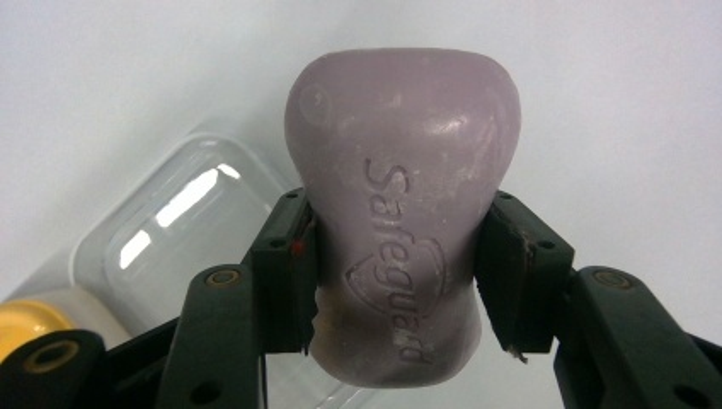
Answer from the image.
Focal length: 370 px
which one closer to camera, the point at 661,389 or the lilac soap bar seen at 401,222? point at 661,389
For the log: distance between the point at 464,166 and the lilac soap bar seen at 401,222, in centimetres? 1.7
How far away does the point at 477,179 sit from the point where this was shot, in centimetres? 7.6
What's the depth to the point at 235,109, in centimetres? 16.8
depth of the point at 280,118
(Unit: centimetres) 16.7
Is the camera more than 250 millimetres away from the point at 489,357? No
